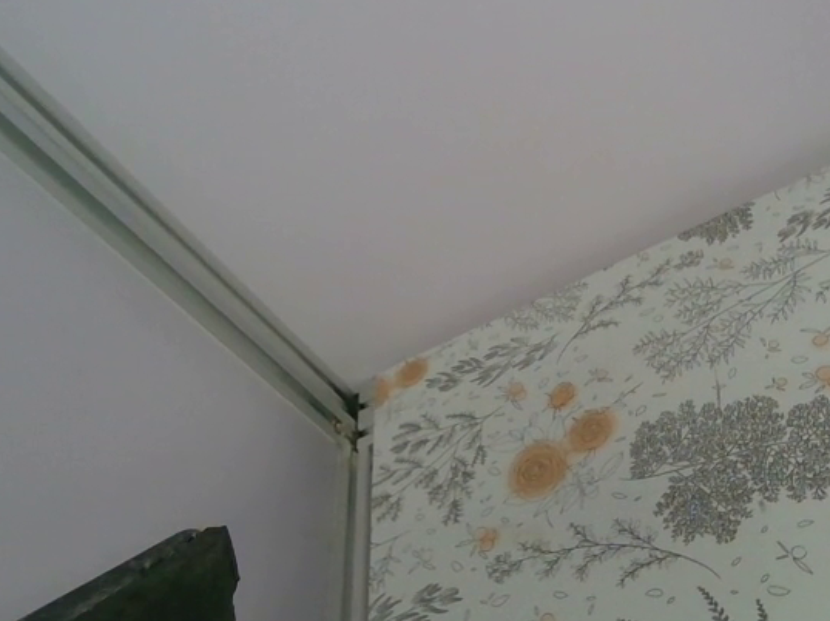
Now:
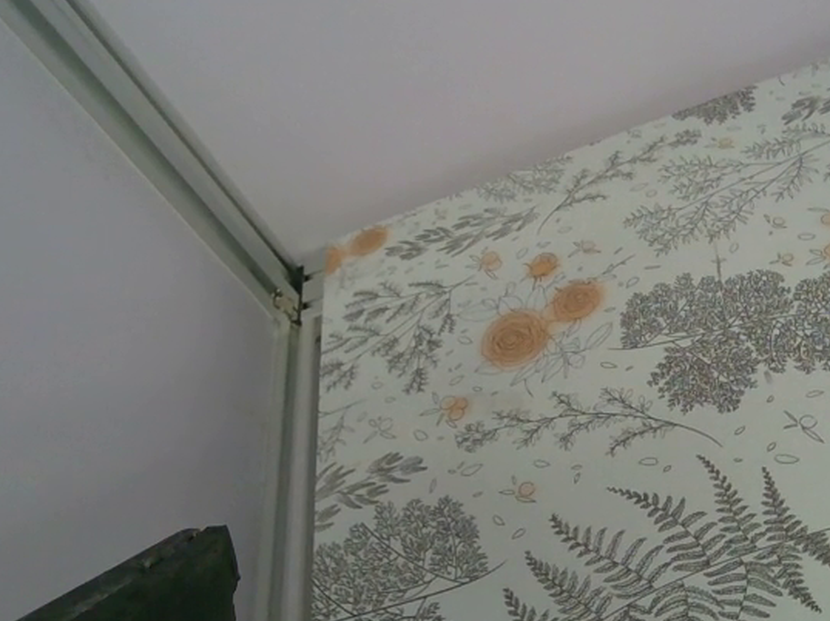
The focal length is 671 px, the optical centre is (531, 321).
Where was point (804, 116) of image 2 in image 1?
[798, 232]
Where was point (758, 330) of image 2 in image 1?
[753, 458]
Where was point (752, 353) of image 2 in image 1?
[748, 482]
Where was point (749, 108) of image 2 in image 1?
[747, 226]
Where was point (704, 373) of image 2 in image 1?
[704, 503]
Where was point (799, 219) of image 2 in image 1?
[793, 341]
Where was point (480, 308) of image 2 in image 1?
[507, 439]
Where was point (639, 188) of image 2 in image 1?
[647, 313]
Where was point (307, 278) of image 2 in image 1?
[362, 406]
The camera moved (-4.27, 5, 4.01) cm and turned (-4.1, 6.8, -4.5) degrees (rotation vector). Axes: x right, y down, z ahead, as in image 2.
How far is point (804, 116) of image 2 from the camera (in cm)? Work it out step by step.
Same point in image 1: (798, 232)
Lens distortion: small
With the camera's turn undone = (798, 232) rotated by (4.1, -6.8, 4.5) degrees = (720, 205)
Shift in y = 205 - 116 = 89 px
Pixels from centre = 205 - 321 = -116 px
Depth = (focal length · move down - pixels from centre · move ahead) / shift = (671 · 5 - (-116) · 4.01) / 89 = (3355 - (-465.16)) / 89 = 3820.16 / 89 = 42.9 cm
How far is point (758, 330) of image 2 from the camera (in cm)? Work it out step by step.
Same point in image 1: (753, 458)
Lens distortion: small
With the camera's turn undone = (753, 458) rotated by (4.1, -6.8, 4.5) degrees = (657, 418)
Shift in x = 657 - 758 = -101 px
Pixels from centre = 657 - 531 = 126 px
Depth = (focal length · move right - pixels from centre · move ahead) / shift = (671 · (-4.27) - 126 · 4.01) / (-101) = (-2865.17 - 505.26) / (-101) = -3370.43 / (-101) = 33.4 cm
